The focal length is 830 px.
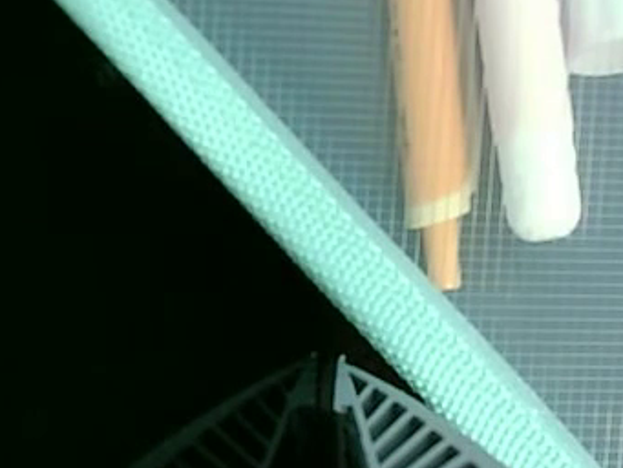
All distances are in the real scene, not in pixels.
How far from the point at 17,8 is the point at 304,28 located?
0.151 feet

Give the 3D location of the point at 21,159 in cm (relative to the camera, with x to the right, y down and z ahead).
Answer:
(-4.6, -1.2, 13.8)

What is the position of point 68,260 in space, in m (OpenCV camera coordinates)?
(-0.039, 0.004, 0.137)

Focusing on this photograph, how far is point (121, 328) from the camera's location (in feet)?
0.449

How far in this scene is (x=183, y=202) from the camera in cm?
13.7

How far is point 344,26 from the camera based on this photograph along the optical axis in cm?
13.7

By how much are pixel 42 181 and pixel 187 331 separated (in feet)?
0.109

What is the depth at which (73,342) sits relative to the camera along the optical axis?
0.137 m

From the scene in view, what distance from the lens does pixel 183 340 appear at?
137 millimetres

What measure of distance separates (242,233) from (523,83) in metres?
0.052

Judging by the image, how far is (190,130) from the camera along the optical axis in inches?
4.73

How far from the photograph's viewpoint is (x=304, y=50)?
0.137 metres

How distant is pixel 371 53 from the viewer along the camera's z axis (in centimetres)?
13.6

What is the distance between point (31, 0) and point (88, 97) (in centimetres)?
1.8

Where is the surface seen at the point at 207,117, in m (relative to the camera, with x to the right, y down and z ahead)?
(-0.015, -0.016, 0.120)

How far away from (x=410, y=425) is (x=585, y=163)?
5.5 centimetres

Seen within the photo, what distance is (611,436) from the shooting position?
135 millimetres
